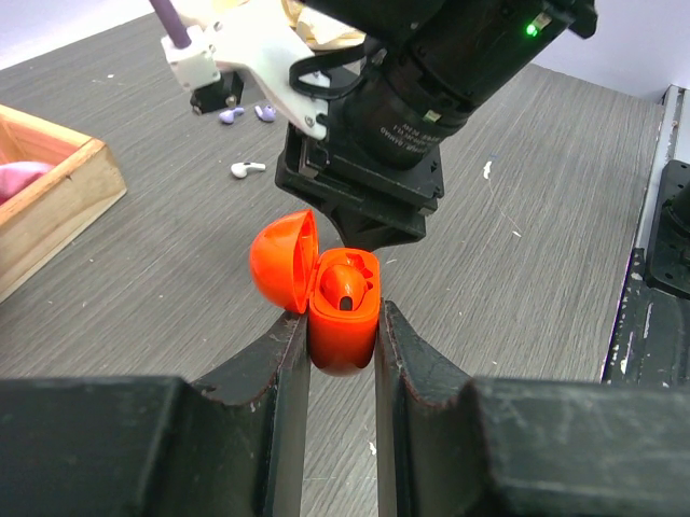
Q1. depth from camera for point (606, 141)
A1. 491 millimeters, roughly.

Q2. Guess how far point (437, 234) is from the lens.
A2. That's 375 millimeters.

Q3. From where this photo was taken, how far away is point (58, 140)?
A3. Close to 342 millimeters.

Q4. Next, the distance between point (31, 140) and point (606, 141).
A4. roughly 590 millimeters

